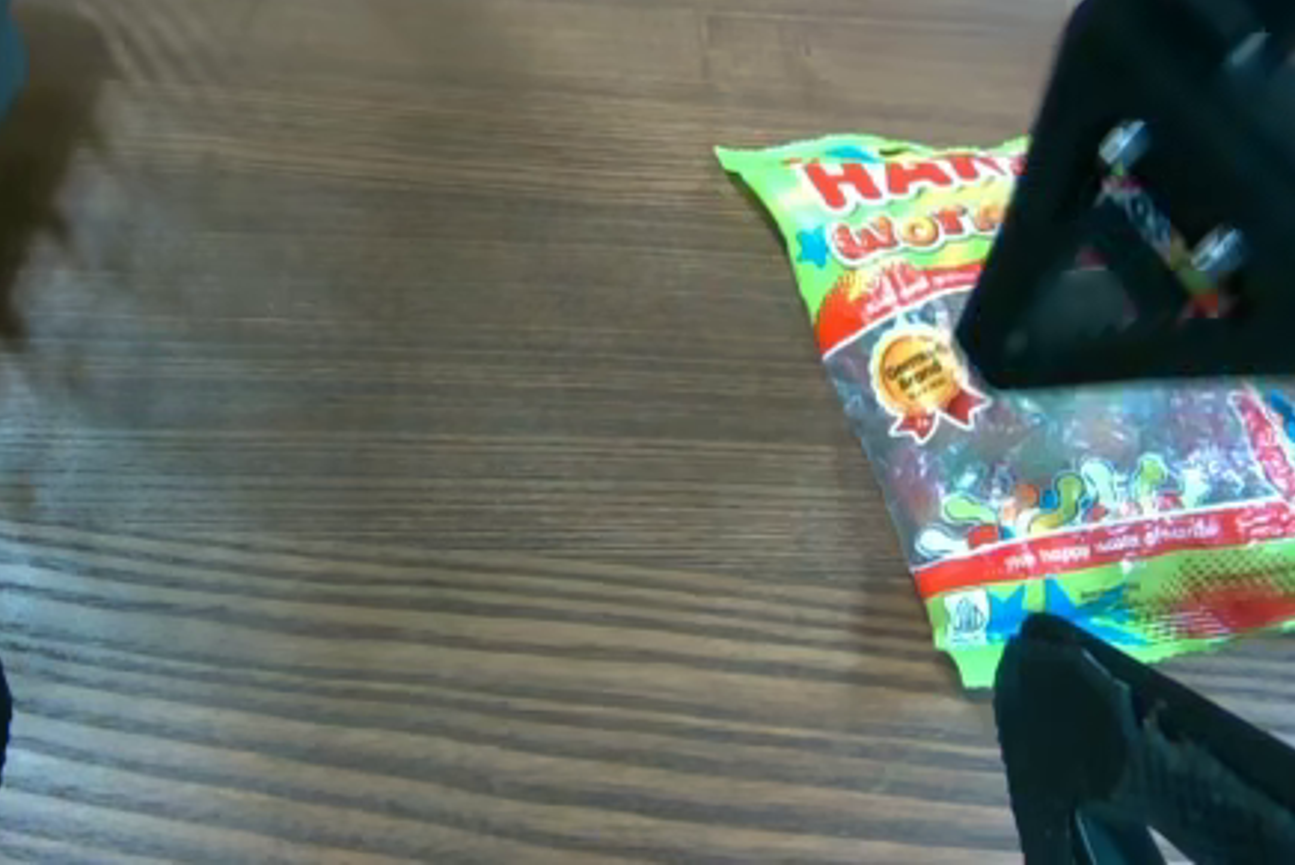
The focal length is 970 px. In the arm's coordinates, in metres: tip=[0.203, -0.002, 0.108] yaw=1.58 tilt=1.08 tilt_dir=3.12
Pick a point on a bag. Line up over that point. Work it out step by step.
Bag: pixel (1100, 432)
Going straight down, the gripper lands at: (462, 854)
Error right in the picture: about 0.148 m
Error up in the picture: about 0.087 m
Picture right, in the arm's axes = (cos(yaw), sin(yaw)) = (cos(1.58), sin(1.58)) = (-0.009, 1.000)
Picture up, in the arm's axes = (-sin(yaw), cos(yaw)) = (-1.000, -0.009)
Move = error right * picture right + error up * picture up = 0.148 * (-0.009, 1.000) + 0.087 * (-1.000, -0.009) = (-0.088, 0.147) m
Target = tip + move = (0.203, -0.002) + (-0.088, 0.147) = (0.115, 0.145) m
Length of the move = sqrt((-0.088)^2 + 0.147^2) = 0.171 m
Lined up before the move (within 0.02 m)? 0.171 >= 0.02, so no
